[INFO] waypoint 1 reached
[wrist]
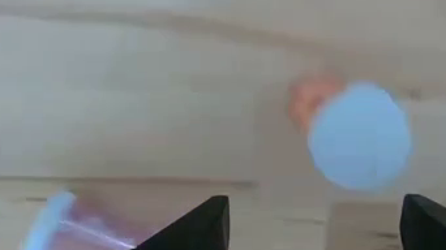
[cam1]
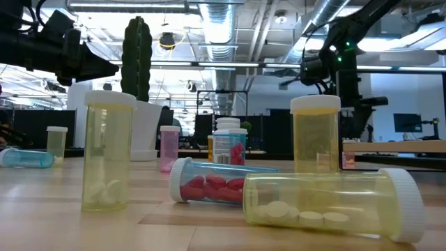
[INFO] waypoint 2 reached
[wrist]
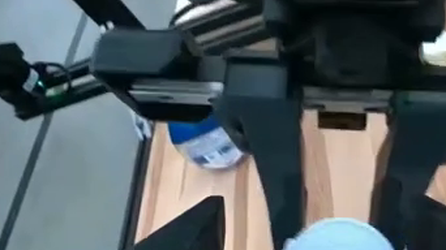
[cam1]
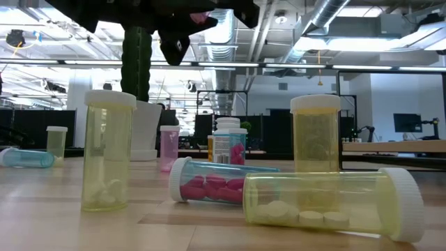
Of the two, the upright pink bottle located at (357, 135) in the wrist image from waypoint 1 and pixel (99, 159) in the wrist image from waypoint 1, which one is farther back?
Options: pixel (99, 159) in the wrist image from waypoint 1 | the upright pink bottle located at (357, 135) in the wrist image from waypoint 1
pixel (99, 159) in the wrist image from waypoint 1
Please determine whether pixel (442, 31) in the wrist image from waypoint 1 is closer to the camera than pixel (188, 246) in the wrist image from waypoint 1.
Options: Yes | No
No
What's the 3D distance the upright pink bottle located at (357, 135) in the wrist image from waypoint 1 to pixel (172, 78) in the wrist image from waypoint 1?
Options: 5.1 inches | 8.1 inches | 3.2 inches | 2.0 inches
3.2 inches
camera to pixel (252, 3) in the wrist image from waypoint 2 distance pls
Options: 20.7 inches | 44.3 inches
20.7 inches
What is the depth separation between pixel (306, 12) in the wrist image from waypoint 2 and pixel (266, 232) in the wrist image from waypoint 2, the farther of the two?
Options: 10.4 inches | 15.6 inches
10.4 inches
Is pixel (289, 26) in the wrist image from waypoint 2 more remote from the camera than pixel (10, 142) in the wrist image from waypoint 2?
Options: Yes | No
No
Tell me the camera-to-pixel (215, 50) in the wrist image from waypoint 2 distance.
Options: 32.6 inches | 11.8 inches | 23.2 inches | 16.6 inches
23.2 inches
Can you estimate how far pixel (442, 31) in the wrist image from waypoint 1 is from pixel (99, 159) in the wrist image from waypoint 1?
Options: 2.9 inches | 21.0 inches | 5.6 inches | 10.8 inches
5.6 inches
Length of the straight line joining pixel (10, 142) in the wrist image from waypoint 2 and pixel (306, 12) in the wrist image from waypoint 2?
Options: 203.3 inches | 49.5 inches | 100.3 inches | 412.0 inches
100.3 inches
